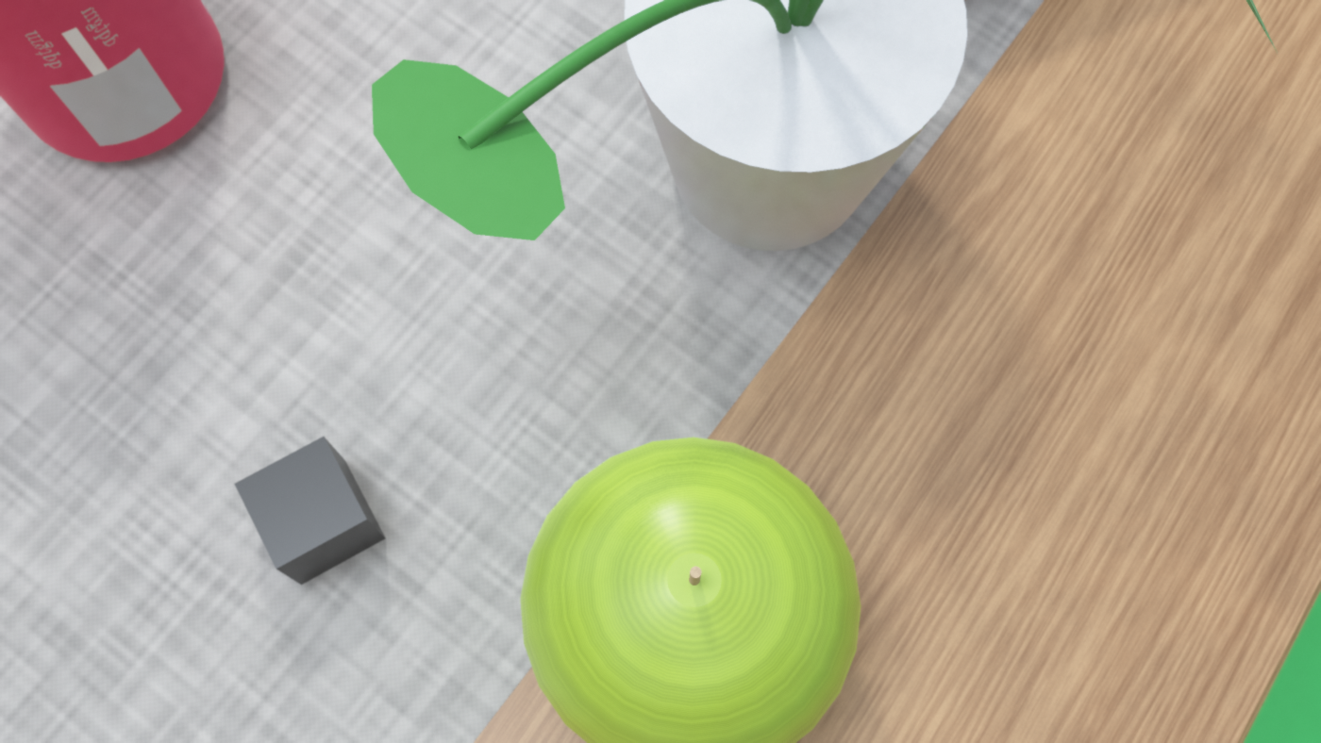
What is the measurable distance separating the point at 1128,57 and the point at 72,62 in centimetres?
31.5

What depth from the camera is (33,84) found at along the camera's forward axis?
1.188ft

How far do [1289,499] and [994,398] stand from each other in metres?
0.087

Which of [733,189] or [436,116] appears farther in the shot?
[733,189]

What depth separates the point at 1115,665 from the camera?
0.366 meters

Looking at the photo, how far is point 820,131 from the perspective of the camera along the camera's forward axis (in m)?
0.328

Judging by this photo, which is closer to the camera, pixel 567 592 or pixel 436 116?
pixel 436 116

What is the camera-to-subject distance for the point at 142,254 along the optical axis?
40.2 cm

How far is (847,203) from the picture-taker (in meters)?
0.368

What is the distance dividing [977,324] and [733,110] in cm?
11.3

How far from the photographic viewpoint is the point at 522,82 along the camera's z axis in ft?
1.382

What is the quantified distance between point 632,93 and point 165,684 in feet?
0.728

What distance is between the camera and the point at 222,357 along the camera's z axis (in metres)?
0.392

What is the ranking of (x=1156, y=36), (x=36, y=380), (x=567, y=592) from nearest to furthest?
(x=567, y=592), (x=36, y=380), (x=1156, y=36)

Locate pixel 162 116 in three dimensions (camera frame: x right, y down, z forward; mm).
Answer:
(-148, -76, 395)

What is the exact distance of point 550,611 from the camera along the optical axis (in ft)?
1.004

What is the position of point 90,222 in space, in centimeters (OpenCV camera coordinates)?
(-17.4, -4.6, 40.6)
